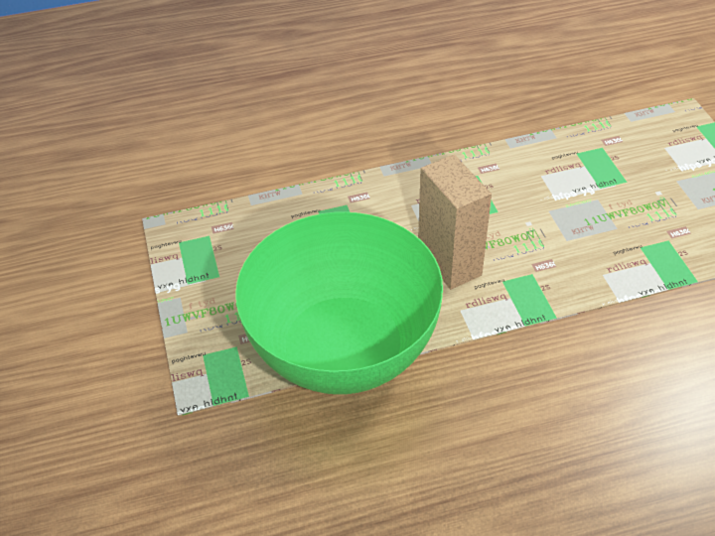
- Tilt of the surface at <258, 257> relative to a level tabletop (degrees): 85 deg
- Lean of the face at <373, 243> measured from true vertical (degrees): 16 deg
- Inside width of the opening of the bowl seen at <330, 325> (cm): 18.7 cm
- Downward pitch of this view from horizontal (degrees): 49 deg
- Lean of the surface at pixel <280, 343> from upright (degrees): 41 deg
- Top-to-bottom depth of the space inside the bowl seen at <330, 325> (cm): 8.7 cm
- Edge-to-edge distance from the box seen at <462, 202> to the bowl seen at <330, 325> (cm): 3.4 cm
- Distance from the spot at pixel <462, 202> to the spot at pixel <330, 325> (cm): 18.3 cm
